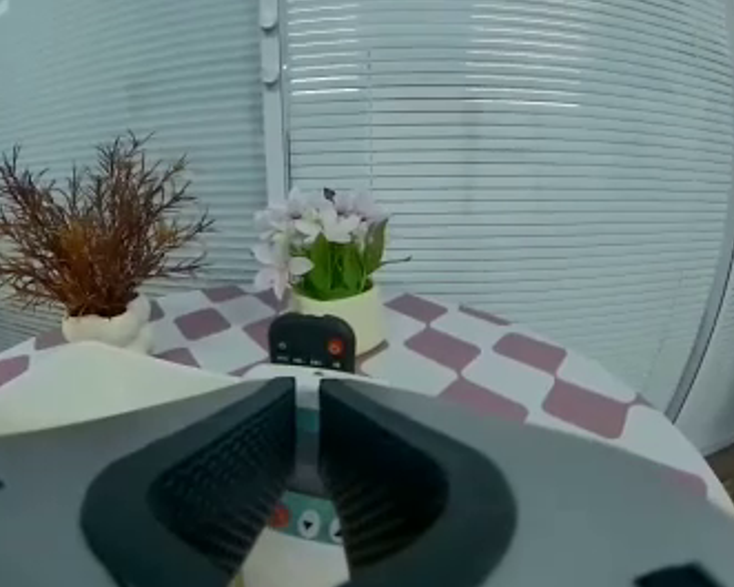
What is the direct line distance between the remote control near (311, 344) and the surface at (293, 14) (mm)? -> 600 mm or so.
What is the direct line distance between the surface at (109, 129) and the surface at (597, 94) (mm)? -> 1023 mm or so.
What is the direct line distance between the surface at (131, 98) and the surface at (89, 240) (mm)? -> 463 mm or so.
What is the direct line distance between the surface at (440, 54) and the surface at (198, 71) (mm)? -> 464 mm or so.
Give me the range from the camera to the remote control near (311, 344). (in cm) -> I'd estimate 17.4 cm.
